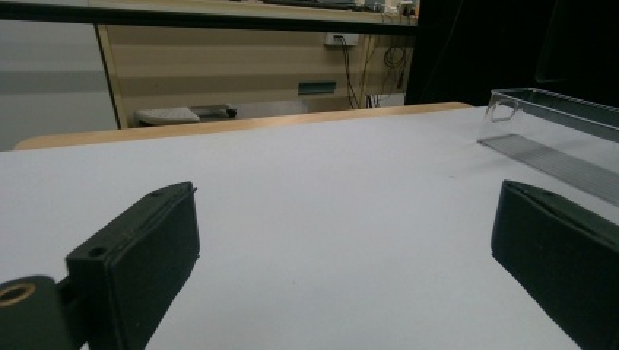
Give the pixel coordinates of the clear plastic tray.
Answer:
[555, 139]

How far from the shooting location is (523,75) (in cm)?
110.8

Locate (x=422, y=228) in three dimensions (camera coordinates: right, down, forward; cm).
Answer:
(9.5, 4.5, 26.3)

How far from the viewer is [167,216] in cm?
7.5

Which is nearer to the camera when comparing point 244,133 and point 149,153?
point 149,153

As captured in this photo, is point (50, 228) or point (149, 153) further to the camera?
point (149, 153)

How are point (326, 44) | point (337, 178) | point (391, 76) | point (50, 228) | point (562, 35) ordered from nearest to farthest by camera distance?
point (50, 228), point (337, 178), point (562, 35), point (326, 44), point (391, 76)

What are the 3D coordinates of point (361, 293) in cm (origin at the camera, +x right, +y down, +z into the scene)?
(3.3, 7.5, 19.8)

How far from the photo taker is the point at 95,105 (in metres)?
1.21

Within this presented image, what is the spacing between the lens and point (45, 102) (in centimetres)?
112.7

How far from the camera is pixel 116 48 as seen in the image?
1.17 meters

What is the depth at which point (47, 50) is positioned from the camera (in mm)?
1067

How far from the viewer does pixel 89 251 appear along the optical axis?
0.06m

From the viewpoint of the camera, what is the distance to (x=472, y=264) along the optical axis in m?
0.23

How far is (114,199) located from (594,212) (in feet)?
1.47

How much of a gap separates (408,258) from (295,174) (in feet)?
0.47

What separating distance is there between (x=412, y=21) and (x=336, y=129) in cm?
144.8

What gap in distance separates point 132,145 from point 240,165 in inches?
5.11
